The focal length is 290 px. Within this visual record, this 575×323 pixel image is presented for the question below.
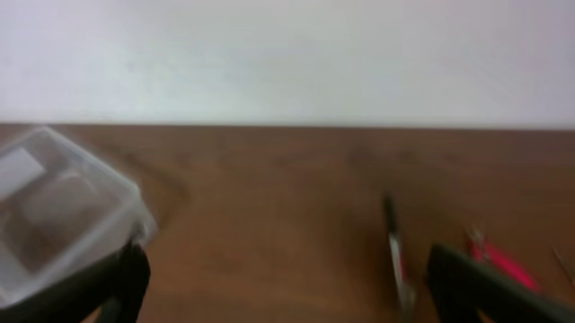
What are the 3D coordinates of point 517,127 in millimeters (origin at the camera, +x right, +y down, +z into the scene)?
(416, -58, 517)

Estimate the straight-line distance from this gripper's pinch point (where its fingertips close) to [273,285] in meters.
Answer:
0.31

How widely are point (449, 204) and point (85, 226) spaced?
0.58 meters

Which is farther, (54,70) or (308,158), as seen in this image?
(54,70)

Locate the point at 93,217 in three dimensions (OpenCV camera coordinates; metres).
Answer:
(-0.324, 0.097, 0.490)

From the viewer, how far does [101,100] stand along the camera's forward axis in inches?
24.77

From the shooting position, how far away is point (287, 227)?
436 millimetres

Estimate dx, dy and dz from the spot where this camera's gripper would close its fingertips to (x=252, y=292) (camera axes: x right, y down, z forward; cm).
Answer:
(-4.1, 13.7, 28.3)

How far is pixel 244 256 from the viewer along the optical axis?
41.3cm

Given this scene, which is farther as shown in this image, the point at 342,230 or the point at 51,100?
the point at 51,100

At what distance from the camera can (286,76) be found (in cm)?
51.5

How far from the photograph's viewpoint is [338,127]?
573 mm

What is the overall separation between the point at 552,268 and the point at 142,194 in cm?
60.7

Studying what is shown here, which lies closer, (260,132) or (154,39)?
(154,39)

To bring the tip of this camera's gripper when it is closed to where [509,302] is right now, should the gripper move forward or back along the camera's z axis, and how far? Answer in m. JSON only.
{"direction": "back", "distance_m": 0.033}

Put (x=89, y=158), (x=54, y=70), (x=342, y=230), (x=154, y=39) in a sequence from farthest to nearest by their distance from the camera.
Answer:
1. (x=54, y=70)
2. (x=154, y=39)
3. (x=89, y=158)
4. (x=342, y=230)

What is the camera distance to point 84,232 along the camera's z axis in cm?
47.1

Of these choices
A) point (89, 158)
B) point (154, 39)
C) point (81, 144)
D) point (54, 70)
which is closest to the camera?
point (89, 158)

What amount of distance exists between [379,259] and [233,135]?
14.22 inches

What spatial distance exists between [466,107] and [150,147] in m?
0.61

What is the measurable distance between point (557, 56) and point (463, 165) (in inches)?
7.91

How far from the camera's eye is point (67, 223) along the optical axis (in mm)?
488

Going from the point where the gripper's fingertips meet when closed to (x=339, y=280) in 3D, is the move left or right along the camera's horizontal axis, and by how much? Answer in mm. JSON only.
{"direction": "right", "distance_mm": 70}

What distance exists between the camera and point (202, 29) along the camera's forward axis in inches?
18.53

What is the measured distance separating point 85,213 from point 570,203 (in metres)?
0.75

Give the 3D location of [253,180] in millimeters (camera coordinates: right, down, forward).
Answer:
(-54, 36, 506)

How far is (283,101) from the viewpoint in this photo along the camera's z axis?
56.0cm
